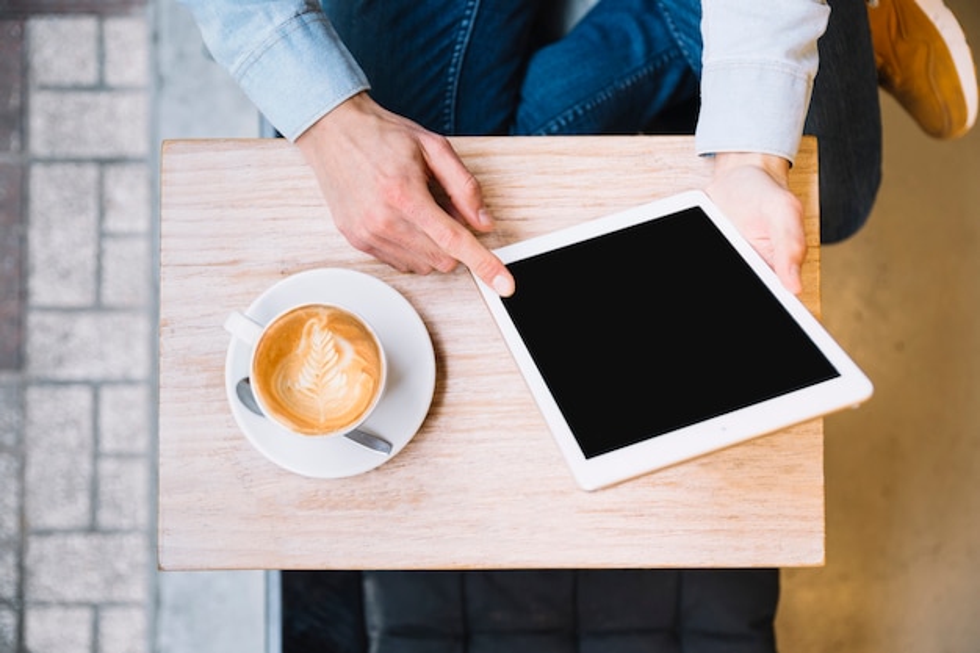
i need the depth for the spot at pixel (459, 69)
1058 millimetres.
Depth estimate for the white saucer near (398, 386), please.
855 millimetres.
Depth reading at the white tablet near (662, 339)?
808 millimetres.
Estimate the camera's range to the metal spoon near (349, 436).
829 millimetres.
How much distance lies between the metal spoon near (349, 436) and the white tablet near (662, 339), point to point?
219 millimetres.
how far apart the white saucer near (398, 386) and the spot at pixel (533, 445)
103 millimetres.
